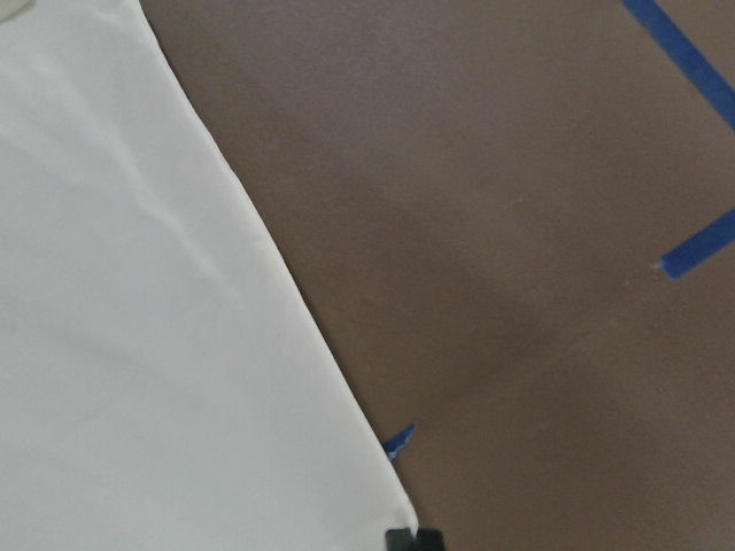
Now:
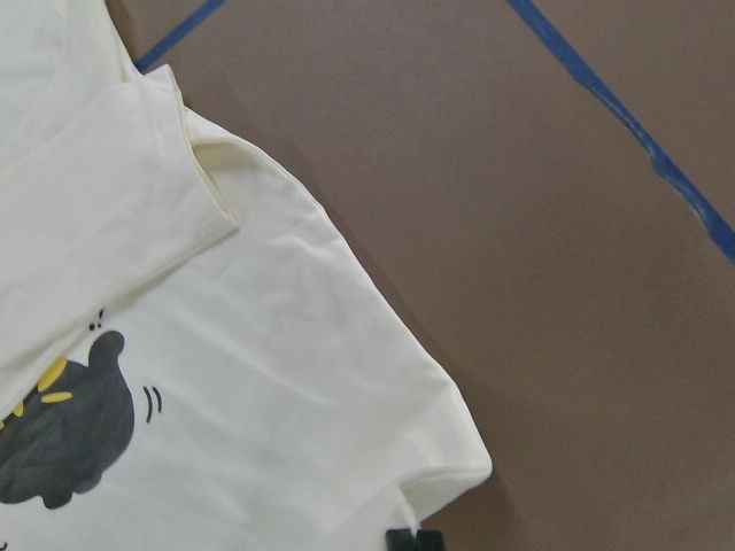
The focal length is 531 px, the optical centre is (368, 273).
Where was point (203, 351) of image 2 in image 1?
[37, 174]
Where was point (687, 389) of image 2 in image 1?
[590, 177]
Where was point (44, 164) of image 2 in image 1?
out of view
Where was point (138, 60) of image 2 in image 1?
out of view
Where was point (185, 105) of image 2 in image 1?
out of view
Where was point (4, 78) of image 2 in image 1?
out of view
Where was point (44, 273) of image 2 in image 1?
out of view
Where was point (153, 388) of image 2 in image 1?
out of view
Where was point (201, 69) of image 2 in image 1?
out of view
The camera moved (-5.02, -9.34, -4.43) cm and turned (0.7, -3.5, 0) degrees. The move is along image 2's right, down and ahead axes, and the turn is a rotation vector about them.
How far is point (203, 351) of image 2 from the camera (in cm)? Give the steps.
Match in image 1: (37, 174)
Lens distortion: small
Without the rotation = (37, 174) rotated by (-0.7, 3.5, 0) degrees = (81, 184)
Parallax in y = 184 - 351 = -167 px
Pixels from centre = 184 - 273 = -89 px
Depth = (focal length * move down - pixels from centre * move ahead) / parallax = (531 * (-9.34) - (-89) * (-4.43)) / (-167) = (-4959.54 - 394.27) / (-167) = -5353.81 / (-167) = 32.1 cm
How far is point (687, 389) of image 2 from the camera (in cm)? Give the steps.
Match in image 1: (590, 177)
Lens distortion: small
Without the rotation = (590, 177) rotated by (-0.7, 3.5, 0) degrees = (629, 181)
Parallax in y = 181 - 389 = -208 px
Pixels from centre = 181 - 273 = -92 px
Depth = (focal length * move down - pixels from centre * move ahead) / parallax = (531 * (-9.34) - (-92) * (-4.43)) / (-208) = (-4959.54 - 407.56) / (-208) = -5367.1 / (-208) = 25.8 cm
